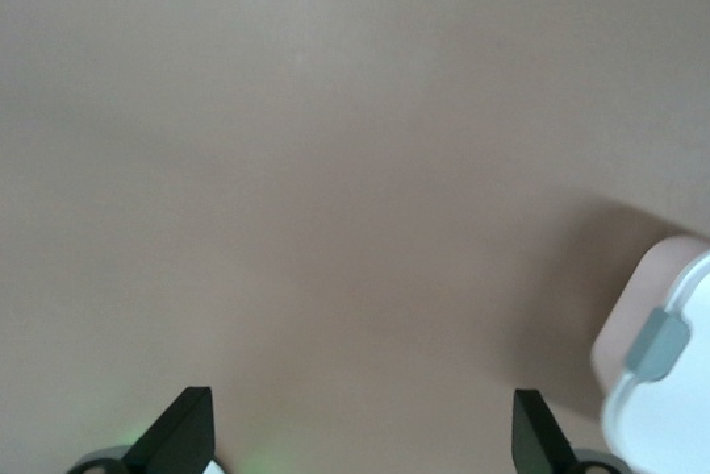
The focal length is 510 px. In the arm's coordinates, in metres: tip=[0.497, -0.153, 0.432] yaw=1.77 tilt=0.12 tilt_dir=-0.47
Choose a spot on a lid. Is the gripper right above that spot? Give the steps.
Lid: pixel (708, 404)
Spot straight below the gripper: (413, 209)
Gap right in the picture ≈ 0.270 m
Gap up in the picture ≈ -0.158 m
Picture right, in the arm's axes = (cos(yaw), sin(yaw)) = (cos(1.77), sin(1.77)) = (-0.198, 0.980)
Picture up, in the arm's axes = (-sin(yaw), cos(yaw)) = (-0.980, -0.198)
Move = gap right × picture right + gap up × picture up = 0.270 × (-0.198, 0.980) + (-0.158) × (-0.980, -0.198) = (0.101, 0.296) m
New position = tip + move = (0.497, -0.153) + (0.101, 0.296) = (0.598, 0.143) m
Distance to move = √(0.101² + 0.296²) = 0.313 m
Lined up (within 0.02 m)? 0.313 ≥ 0.02, so no
